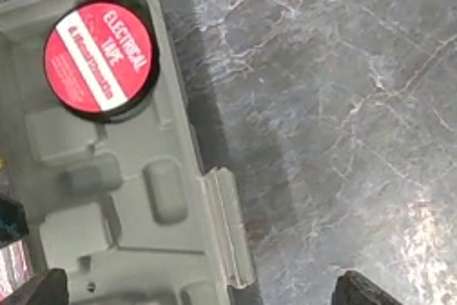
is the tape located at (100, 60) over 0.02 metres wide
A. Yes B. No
A.

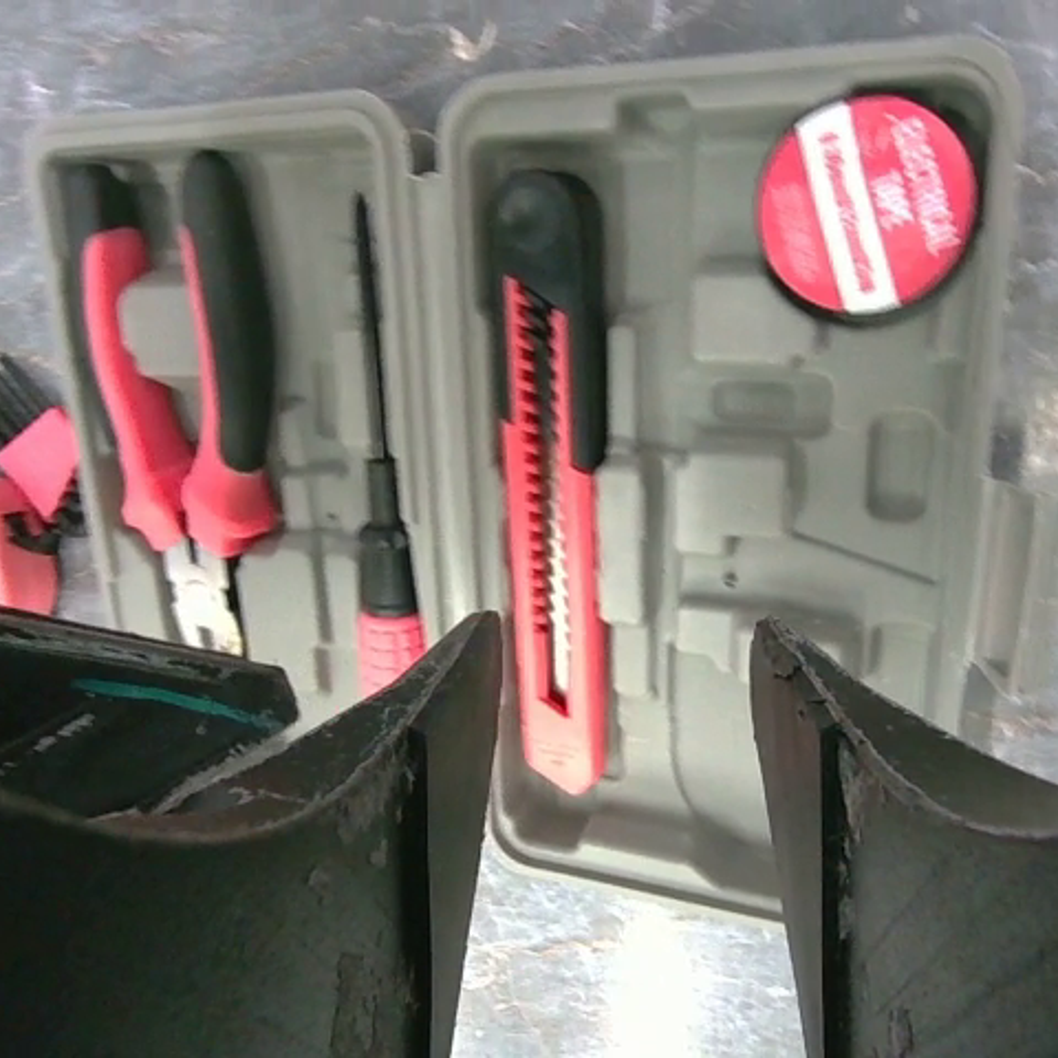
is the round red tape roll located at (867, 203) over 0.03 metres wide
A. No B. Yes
B.

